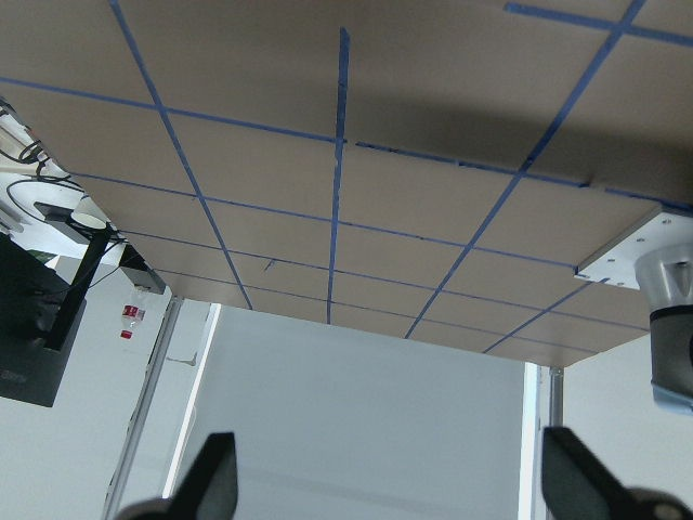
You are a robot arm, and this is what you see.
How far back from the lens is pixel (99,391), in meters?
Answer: 2.481 m
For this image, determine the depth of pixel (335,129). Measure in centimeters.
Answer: 63.9 cm
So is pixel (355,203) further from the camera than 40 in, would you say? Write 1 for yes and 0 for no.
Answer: 0
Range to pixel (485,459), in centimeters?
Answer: 251.8 cm
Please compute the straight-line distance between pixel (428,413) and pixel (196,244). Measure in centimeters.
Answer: 184.3 cm
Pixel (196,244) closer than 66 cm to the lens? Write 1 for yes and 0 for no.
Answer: 0
